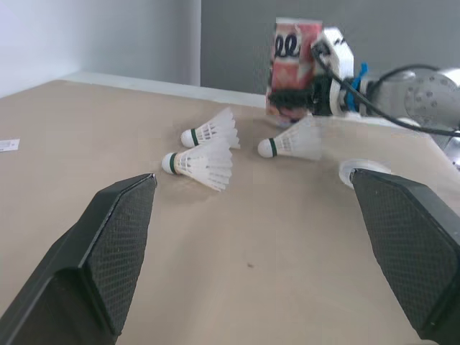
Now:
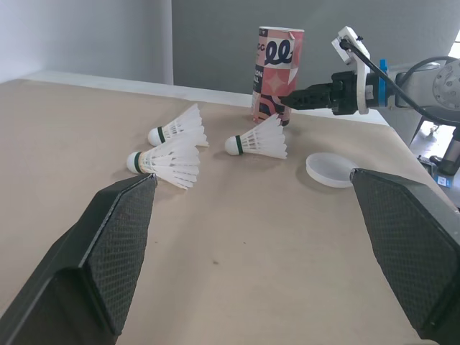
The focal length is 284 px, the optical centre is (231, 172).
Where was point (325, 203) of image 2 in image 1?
hidden
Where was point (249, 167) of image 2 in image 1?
[282, 171]
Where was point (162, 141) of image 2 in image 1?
[196, 143]
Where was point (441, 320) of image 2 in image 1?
on the gripper
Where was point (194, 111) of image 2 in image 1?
[227, 113]
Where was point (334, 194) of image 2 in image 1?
hidden
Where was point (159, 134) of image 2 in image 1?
[193, 135]
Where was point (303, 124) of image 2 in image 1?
[337, 128]
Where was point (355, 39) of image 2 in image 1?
moved
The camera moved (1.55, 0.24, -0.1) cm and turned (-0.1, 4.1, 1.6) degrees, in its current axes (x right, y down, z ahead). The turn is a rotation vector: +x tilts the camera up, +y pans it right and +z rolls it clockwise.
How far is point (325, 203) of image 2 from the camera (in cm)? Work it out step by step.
In image 1: hidden, so can't triangulate
Estimated depth ≈ 31.5 cm
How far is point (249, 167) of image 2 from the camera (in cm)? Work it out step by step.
In image 1: (282, 171)
Lens distortion: small
With the camera's turn undone = (282, 171) rotated by (0.1, -4.1, -1.6) degrees = (261, 169)
Parallax in x = 261 - 249 = 12 px
Pixels from centre = 261 - 231 = 30 px
Depth = (focal length × move right - pixels from centre × move ahead) / parallax = (284 × 1.55 - 30 × (-0.1)) / 12 = (440.2 - (-3)) / 12 = 443.2 / 12 = 36.9 cm
